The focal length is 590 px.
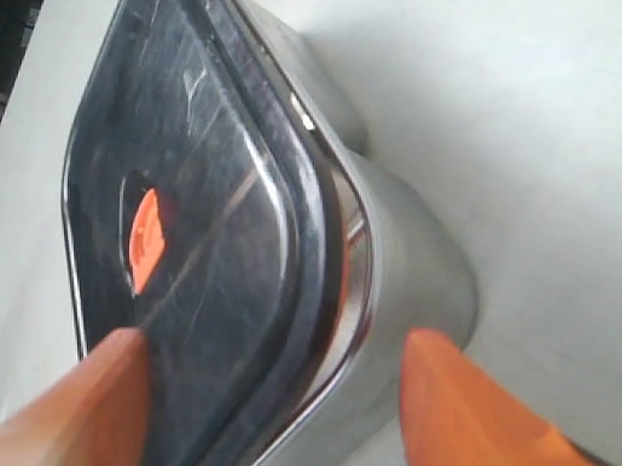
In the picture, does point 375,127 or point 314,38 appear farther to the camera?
point 314,38

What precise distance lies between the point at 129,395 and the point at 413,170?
147mm

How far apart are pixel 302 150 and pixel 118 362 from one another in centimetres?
7.7

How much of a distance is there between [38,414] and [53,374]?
408 mm

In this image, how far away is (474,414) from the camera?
88 millimetres

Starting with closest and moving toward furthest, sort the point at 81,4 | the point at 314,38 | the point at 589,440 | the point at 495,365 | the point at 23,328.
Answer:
the point at 589,440 < the point at 495,365 < the point at 314,38 < the point at 23,328 < the point at 81,4

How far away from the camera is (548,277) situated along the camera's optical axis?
6.91 inches

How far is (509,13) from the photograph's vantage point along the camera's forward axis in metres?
0.203

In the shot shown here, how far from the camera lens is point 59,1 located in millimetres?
670

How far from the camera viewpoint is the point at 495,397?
0.093 metres

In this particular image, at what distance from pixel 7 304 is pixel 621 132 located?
1.866 ft

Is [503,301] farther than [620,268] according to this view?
Yes

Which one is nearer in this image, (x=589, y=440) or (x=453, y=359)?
(x=453, y=359)

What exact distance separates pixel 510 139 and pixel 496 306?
2.09 inches

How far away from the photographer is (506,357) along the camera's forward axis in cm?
18.1

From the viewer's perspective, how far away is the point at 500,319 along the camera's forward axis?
0.604 feet

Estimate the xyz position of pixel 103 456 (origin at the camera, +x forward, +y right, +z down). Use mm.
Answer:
(90, -31, 34)

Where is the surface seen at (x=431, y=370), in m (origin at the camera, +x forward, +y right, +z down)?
(0.101, 0.020, 0.023)

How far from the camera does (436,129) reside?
8.54 inches

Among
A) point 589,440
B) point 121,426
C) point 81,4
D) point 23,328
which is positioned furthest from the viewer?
point 81,4

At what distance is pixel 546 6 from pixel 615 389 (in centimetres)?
11.7

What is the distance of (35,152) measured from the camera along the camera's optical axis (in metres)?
0.614

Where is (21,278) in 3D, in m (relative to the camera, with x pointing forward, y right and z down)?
(0.565, -0.278, 0.043)
